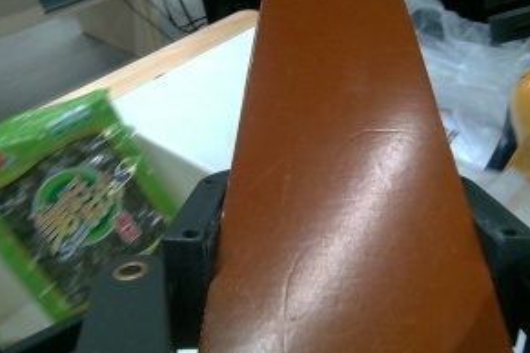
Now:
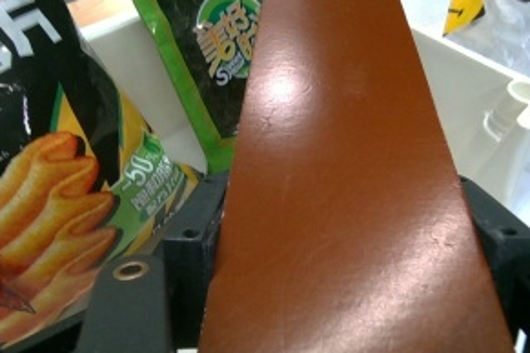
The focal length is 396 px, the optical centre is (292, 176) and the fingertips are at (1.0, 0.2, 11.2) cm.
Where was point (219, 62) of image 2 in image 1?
[62, 238]
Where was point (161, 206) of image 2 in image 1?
out of view
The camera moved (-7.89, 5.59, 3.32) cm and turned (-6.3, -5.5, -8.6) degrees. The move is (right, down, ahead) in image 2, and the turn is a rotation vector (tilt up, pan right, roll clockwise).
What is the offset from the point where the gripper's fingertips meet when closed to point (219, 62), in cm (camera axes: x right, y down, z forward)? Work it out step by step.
Same point in image 1: (62, 238)
Lens distortion: small
With the camera's turn undone = (62, 238) rotated by (6.3, 5.5, 8.6) degrees = (108, 162)
Disparity in x = 108 − 219 = -111 px
Pixels from centre = 108 − 292 = -184 px
Depth = (focal length × move right − pixels from centre × move ahead) / disparity = (396 × (-7.89) − (-184) × 3.32) / (-111) = (-3124.44 − (-610.88)) / (-111) = -2513.56 / (-111) = 22.6 cm
Right of the camera = (x − centre x) × depth / focal length = (219 − 292) × 22.6 / 396 = -4.2 cm
Down from the camera = (y − centre y) × depth / focal length = (62 − 176) × 22.6 / 396 = -6.5 cm
From the fingertips = (right, down, depth) − fingertips = (-4.2, -6.5, 22.6) − (1.0, 0.2, 11.2) = (-5.2, -6.7, 11.4) cm
Would closing now pinch that exact spot? no
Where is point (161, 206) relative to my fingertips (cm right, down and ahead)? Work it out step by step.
Same point in image 1: out of view, so can't triangulate
Depth ≈ 19.3 cm
Right of the camera = (x − centre x) × depth / focal length = (161 − 292) × 19.3 / 396 = -6.4 cm
Down from the camera = (y − centre y) × depth / focal length = (206 − 176) × 19.3 / 396 = 1.5 cm
From the fingertips = (right, down, depth) − fingertips = (-6.4, 1.5, 19.3) − (1.0, 0.2, 11.2) = (-7.4, 1.3, 8.1) cm
Would closing now pinch that exact spot? no
